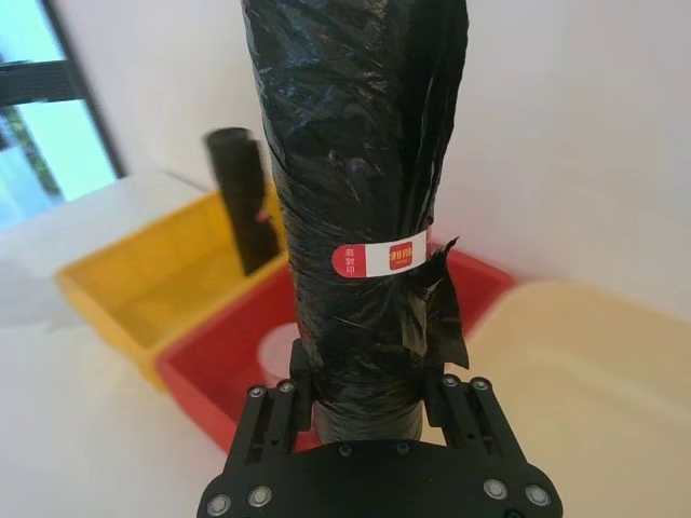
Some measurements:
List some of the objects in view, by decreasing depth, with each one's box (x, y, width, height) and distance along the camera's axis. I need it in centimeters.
1. yellow plastic bin: [56, 190, 230, 200]; 48.0 cm
2. red plastic bin: [158, 249, 356, 202]; 35.0 cm
3. beige plastic bin: [452, 283, 239, 235]; 34.4 cm

